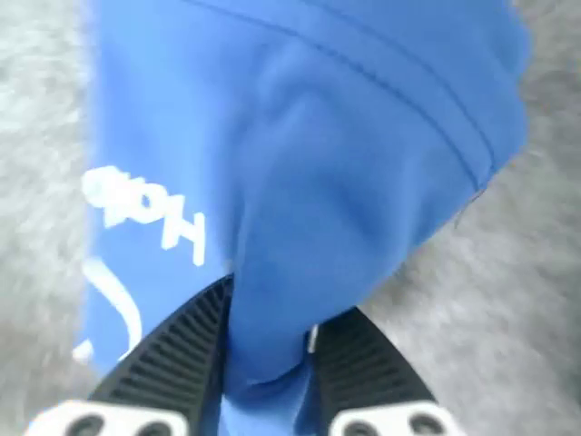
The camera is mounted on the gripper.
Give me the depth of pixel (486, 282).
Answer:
About 17.3 centimeters.
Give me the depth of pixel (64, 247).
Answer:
About 17.9 centimeters.
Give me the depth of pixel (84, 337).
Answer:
About 19.5 centimeters.
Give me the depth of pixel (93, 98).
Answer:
About 15.0 centimeters.
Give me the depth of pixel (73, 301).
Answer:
About 18.9 centimeters.
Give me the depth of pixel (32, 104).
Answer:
About 15.5 centimeters.
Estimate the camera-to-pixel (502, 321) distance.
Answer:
About 17.9 centimeters.
